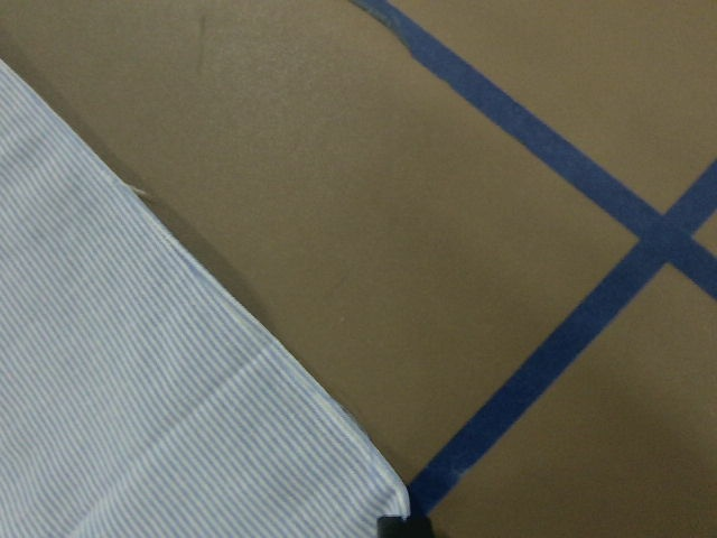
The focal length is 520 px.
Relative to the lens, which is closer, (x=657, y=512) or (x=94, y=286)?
(x=657, y=512)

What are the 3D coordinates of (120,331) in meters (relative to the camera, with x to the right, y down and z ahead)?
(-0.085, 0.023, 0.185)

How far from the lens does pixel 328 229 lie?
178 mm

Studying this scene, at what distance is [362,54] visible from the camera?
185 millimetres

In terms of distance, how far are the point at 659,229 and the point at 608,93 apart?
0.152 ft

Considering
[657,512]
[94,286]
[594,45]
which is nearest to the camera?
[657,512]

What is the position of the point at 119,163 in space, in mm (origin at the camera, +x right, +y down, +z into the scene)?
(-92, -40, 197)

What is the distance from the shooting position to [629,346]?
0.154 m

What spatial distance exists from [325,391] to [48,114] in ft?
0.509

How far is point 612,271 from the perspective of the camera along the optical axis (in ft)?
0.519

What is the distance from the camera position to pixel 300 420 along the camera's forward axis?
168mm

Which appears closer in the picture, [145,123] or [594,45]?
[594,45]

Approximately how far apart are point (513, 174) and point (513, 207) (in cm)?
1.1

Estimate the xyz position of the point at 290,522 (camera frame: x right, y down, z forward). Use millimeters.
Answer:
(-22, 80, 162)

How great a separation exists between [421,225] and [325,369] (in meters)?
0.057

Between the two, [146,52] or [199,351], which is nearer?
[199,351]

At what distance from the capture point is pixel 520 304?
0.162 metres

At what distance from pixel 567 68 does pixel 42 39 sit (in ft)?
0.676

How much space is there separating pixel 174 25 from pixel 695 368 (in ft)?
0.709

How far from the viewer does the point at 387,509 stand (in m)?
0.158

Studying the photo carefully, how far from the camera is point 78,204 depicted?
7.72 inches

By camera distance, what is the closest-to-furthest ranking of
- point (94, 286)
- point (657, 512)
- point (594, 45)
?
point (657, 512)
point (594, 45)
point (94, 286)

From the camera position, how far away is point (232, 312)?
0.585 feet
